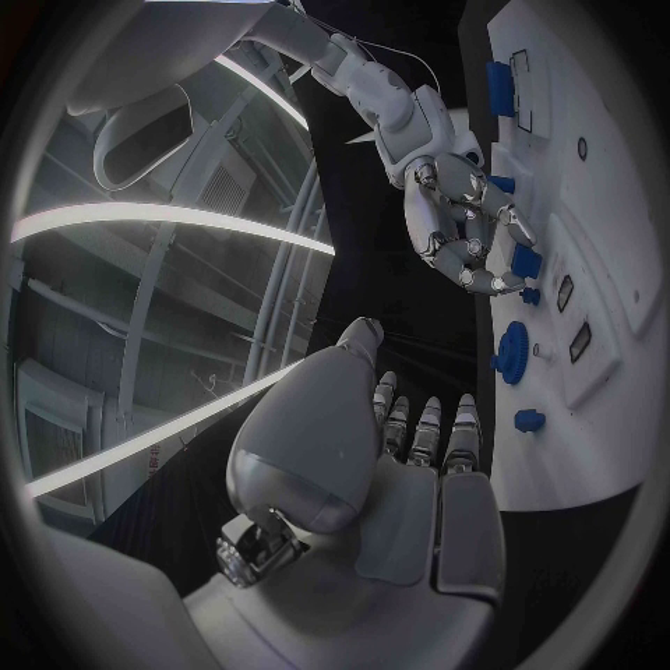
Compute the depth of the point at 165,320 in camera coordinates. Measure in feet.
Answer:
5.7
Please give distance of the point at 235,328 from the point at 260,342. Measure in feet.
Answer:
1.5
Checking: how far is the point at 224,162 from my camera right now in feet?
Answer:
6.2
The point at 235,328 — depth in feet?
Answer:
7.6
The point at 224,162 from the point at 221,196, distance in feet?
Answer:
1.4
What's the z-distance of the point at 221,196 from the camera in feet?
Answer:
6.4
depth of the point at 260,342
Measure in feet.
Answer:
7.2
At what distance from the camera does the point at 419,314 appear in feet?
Answer:
3.7
